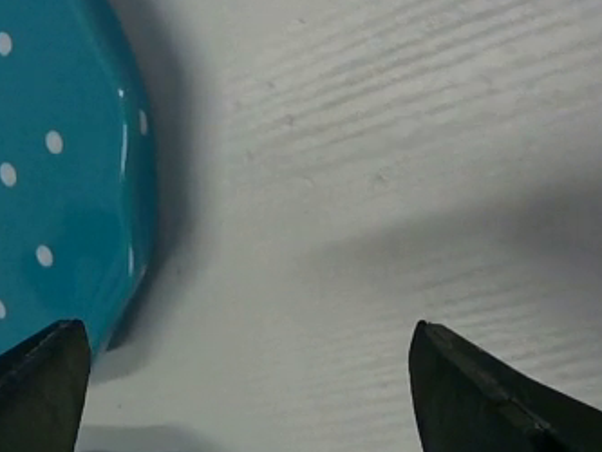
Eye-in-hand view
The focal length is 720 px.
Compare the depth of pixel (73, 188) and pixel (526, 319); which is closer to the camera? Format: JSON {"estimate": "pixel (526, 319)"}
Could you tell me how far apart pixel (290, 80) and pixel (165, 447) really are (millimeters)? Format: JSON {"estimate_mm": 136}
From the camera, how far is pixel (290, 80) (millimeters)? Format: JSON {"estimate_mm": 192}
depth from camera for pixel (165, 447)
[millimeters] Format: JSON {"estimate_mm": 245}
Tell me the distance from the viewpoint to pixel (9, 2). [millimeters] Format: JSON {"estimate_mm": 218}
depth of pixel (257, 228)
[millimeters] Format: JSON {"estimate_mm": 208}
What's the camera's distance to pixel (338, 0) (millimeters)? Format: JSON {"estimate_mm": 181}
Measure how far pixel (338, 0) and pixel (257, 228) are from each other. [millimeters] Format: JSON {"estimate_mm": 67}
